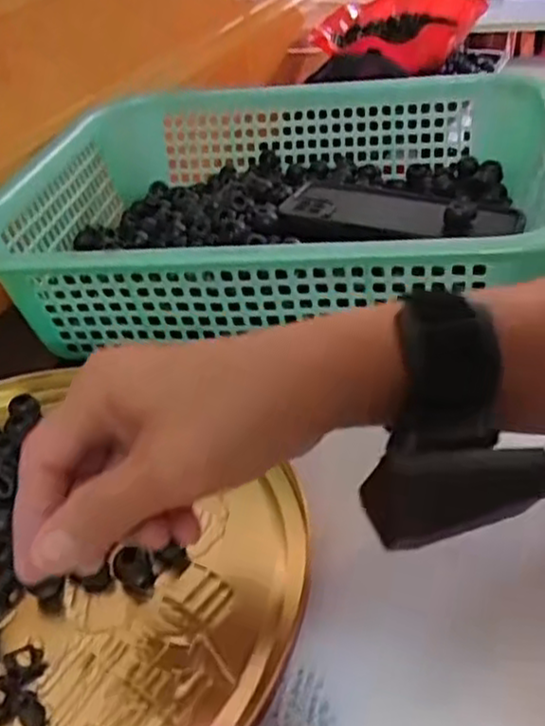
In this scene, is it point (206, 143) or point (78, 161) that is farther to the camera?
point (206, 143)

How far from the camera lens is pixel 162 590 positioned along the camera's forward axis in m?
0.34

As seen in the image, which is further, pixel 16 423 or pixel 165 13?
pixel 165 13

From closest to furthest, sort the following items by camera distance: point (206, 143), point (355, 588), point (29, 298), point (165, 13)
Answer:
point (355, 588) < point (29, 298) < point (206, 143) < point (165, 13)

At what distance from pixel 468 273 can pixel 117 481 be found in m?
0.22

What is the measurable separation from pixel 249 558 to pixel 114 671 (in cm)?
8.4

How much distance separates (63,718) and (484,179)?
0.47 meters

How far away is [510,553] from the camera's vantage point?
328 millimetres

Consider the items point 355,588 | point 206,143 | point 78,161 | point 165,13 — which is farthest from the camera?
point 165,13

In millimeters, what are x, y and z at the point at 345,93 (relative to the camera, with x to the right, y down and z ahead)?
(61, -224, 606)

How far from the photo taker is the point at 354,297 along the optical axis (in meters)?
0.42

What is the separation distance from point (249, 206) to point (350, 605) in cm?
31.0

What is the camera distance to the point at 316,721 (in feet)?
0.93

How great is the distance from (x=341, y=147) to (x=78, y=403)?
434 mm

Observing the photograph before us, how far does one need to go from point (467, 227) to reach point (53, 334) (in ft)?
0.94

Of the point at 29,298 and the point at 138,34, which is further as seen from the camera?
the point at 138,34

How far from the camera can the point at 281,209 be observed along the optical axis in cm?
51.6

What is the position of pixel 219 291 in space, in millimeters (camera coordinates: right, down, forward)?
(-31, -42, 429)

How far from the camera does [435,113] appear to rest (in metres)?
0.60

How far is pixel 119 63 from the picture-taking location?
1.16 meters

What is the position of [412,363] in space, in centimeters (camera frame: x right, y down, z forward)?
(5.1, 0.0, 26.7)

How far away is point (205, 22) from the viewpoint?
101.2 cm

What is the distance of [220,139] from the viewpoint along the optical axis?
0.64m
